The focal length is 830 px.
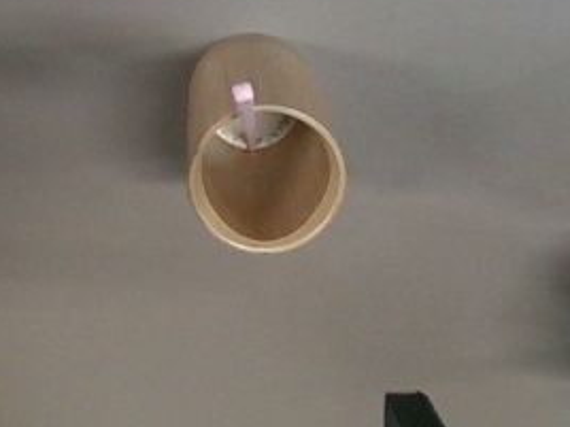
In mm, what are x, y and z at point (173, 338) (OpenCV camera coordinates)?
(-82, 90, 611)

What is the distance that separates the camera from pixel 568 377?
0.658m

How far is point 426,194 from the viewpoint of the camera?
570 mm

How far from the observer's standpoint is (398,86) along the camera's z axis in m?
0.529

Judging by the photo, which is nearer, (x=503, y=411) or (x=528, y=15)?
(x=528, y=15)

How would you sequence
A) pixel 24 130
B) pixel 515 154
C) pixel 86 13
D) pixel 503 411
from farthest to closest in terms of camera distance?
pixel 503 411, pixel 515 154, pixel 24 130, pixel 86 13

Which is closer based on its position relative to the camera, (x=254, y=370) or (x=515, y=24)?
(x=515, y=24)

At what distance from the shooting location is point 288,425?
66.0 cm

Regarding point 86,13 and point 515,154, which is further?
point 515,154

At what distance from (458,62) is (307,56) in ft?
0.313

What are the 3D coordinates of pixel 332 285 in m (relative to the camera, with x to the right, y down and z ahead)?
(0.032, 0.049, 0.600)

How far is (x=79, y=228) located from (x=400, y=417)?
0.444 meters

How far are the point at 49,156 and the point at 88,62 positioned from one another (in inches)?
2.81

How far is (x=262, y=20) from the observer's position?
0.500m

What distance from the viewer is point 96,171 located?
539 millimetres

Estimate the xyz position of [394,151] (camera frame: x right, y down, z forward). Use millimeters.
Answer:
(71, -42, 553)

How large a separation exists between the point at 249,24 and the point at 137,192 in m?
0.138

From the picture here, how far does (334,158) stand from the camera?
1.358ft

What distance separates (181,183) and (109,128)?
6.2 centimetres

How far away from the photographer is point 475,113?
0.544 meters

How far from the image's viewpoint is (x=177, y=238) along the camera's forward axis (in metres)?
0.571

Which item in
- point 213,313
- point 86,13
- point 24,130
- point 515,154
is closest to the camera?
point 86,13

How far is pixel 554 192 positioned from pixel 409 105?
0.122 metres
